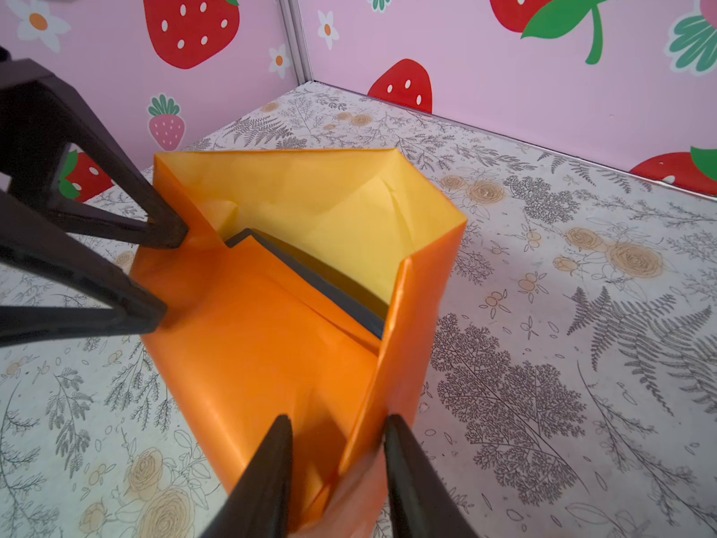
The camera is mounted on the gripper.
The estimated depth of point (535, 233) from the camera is 32.4 centimetres.
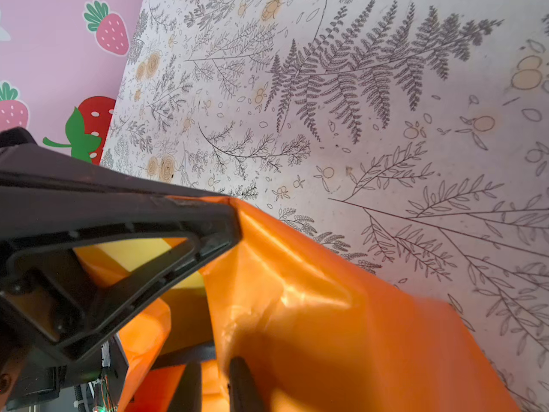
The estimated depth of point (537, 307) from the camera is 16.4 centimetres.
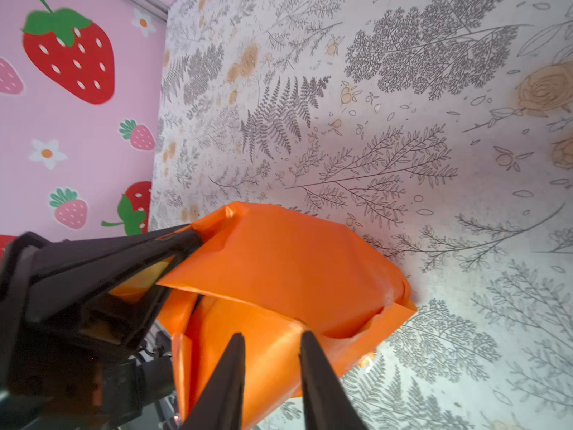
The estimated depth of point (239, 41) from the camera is 38.6 centimetres.
